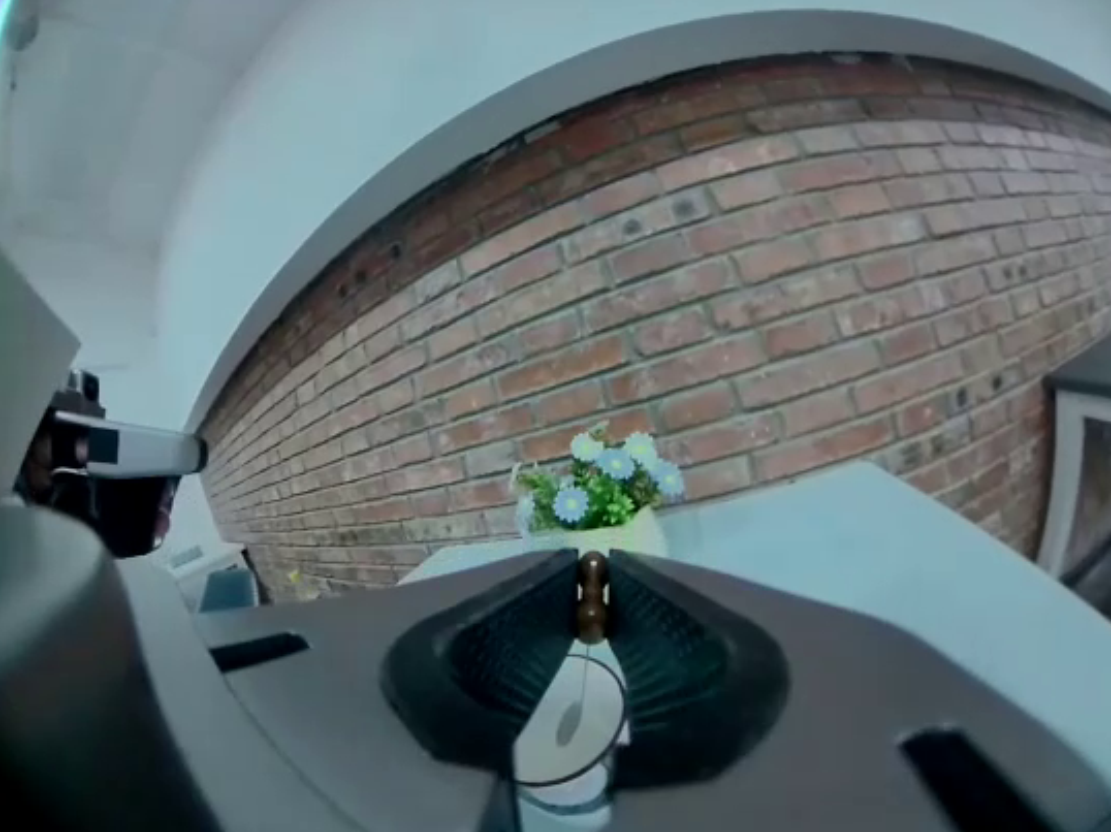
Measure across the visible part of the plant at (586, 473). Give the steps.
Real size ≈ 9.8 cm
Opposite edges: (572, 444), (612, 526)
Size in the image = √((612 - 572)² + (526 - 444)²) = 91 px
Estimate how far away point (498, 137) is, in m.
0.411
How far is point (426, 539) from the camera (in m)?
0.619
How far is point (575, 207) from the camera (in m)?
0.452
